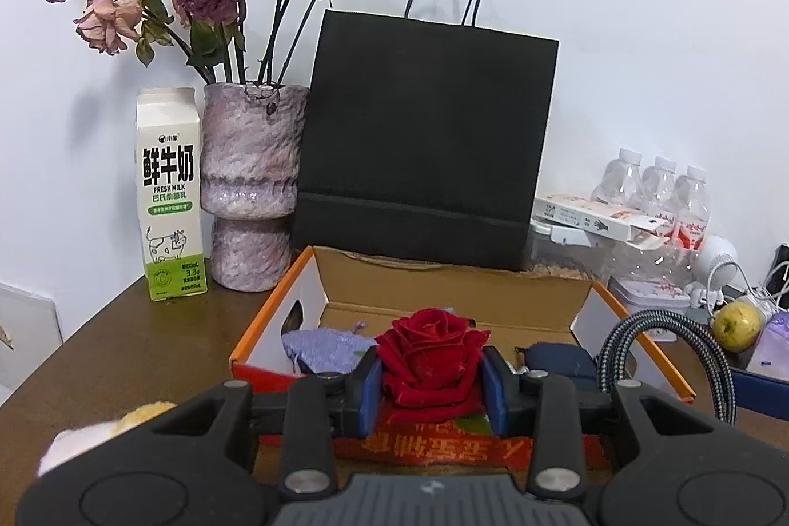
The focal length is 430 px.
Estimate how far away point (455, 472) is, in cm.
26.9
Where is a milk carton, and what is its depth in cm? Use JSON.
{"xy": [167, 114], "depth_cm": 36.7}
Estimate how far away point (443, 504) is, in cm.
5.5
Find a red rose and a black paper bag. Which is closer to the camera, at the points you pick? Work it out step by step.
Red rose: pixel (430, 351), depth ≈ 14.0 cm
Black paper bag: pixel (427, 119), depth ≈ 42.2 cm
Compare the depths: 14.0 < 42.2
Closer to the camera: red rose
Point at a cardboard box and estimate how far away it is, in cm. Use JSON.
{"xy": [338, 290], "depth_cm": 46.2}
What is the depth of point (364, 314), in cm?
46.4
